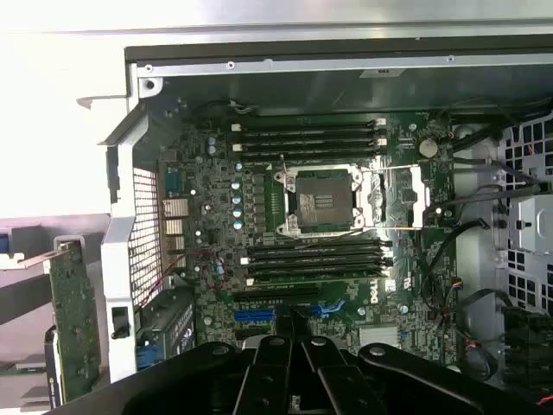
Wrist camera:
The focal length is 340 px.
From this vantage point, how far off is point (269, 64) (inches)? 8.2 inches
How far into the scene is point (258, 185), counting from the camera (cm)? 35.7 centimeters
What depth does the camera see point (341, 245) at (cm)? 36.2 centimeters
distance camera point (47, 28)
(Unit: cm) 37.3 centimeters
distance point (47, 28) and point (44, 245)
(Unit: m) 0.240 meters
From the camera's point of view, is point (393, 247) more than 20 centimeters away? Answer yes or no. Yes
